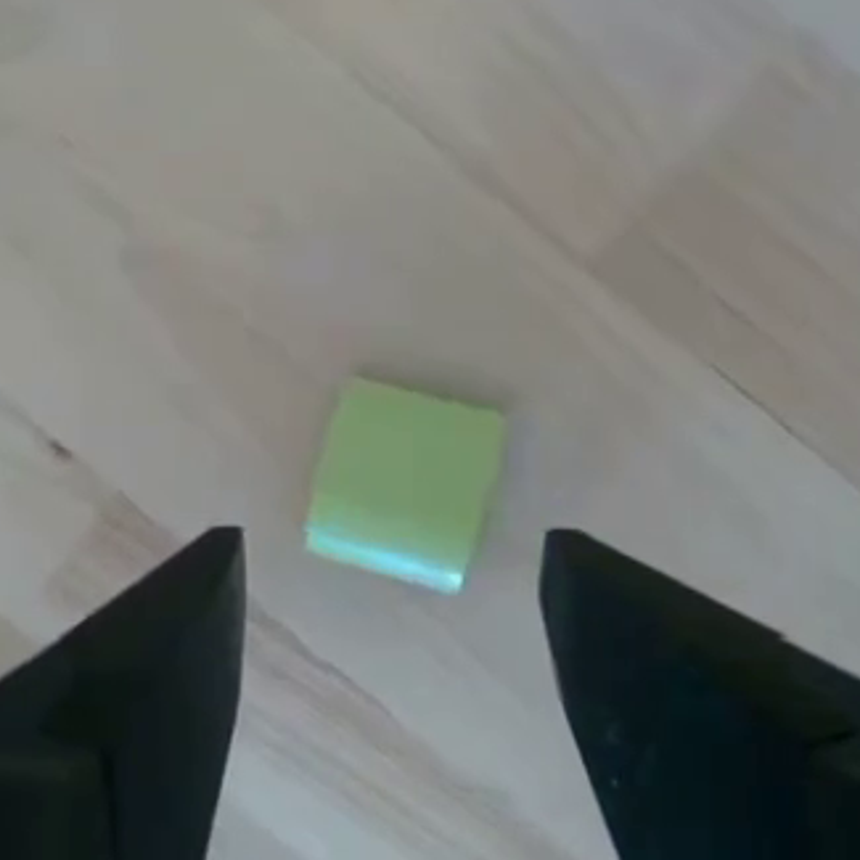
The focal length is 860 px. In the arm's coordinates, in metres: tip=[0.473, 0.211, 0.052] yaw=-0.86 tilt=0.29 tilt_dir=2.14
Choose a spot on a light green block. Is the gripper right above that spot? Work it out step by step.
Light green block: at (414, 451)
Spot straight below the gripper: (466, 438)
Error right in the picture ≈ -0.009 m
Error up in the picture ≈ -0.003 m
Picture right, in the arm's axes = (cos(yaw), sin(yaw)) = (cos(-0.86), sin(-0.86)) = (0.652, -0.758)
Picture up, in the arm's axes = (-sin(yaw), cos(yaw)) = (0.758, 0.652)
Move = error right × picture right + error up × picture up = -0.009 × (0.652, -0.758) + (-0.003) × (0.758, 0.652) = (-0.008, 0.005) m
Target = tip + move = (0.473, 0.211) + (-0.008, 0.005) = (0.465, 0.216) m
Distance to move = √((-0.008)² + 0.005²) = 0.009 m
Lined up (within 0.02 m)? 0.009 < 0.02, so yes
